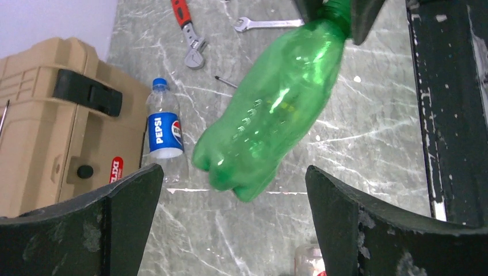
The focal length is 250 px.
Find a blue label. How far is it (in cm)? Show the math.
Location: (163, 123)
Endpoints: (148, 133), (181, 131)
Apparent size = √((181 − 148)² + (133 − 131)²) = 33 px
True size ≈ 6.0 cm
Distance = focal length × true size / apparent size = 250 × 6.0 / 33 = 45.5 cm
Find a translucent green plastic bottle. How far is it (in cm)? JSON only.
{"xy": [282, 95], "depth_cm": 15.5}
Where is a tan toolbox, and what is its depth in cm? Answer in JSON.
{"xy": [73, 127], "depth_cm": 38.5}
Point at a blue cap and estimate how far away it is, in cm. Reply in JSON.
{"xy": [160, 80], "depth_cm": 52.8}
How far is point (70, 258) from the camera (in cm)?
7.1
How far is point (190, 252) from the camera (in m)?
0.443
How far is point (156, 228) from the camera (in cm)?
48.8
